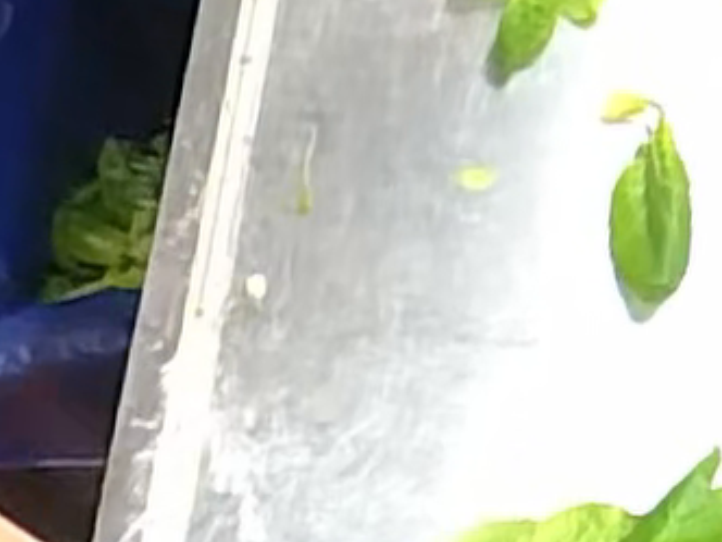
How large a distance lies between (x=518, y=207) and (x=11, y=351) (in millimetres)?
338

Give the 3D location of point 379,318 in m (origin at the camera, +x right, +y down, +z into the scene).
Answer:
(0.008, 0.019, 0.592)

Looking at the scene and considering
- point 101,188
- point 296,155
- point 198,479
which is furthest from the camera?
point 101,188

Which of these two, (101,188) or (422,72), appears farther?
(101,188)

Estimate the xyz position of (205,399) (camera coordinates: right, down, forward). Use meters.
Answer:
(-0.060, 0.050, 0.587)

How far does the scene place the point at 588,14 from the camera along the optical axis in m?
0.648

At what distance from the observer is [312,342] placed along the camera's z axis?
0.590 metres

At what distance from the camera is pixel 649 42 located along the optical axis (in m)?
0.649

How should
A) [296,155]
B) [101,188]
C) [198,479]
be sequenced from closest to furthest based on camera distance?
1. [198,479]
2. [296,155]
3. [101,188]

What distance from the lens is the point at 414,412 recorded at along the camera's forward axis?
0.579 m

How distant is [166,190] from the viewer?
23.73 inches

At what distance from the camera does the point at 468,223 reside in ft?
2.002

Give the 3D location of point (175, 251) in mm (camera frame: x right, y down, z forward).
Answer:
(-72, -8, 591)

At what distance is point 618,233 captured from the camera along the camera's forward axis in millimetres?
602

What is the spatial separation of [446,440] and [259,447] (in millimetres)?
72

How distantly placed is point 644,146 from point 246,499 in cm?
21.9

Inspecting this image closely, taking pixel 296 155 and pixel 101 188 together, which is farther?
pixel 101 188

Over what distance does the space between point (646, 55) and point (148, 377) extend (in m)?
0.257

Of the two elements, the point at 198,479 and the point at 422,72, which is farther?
the point at 422,72

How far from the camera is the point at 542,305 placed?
59.5 centimetres

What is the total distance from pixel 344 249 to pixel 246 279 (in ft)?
0.135

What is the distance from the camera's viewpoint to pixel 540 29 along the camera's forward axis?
63.7cm

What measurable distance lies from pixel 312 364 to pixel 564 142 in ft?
0.477
